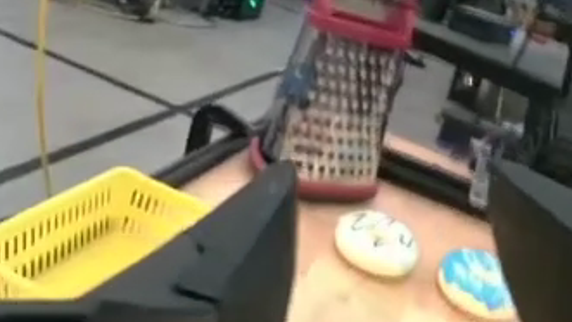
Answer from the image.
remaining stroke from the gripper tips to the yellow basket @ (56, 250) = 9.5 in.
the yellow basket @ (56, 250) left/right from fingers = Left 8.6 in.
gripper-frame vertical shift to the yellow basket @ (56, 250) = Down 7.8 in.
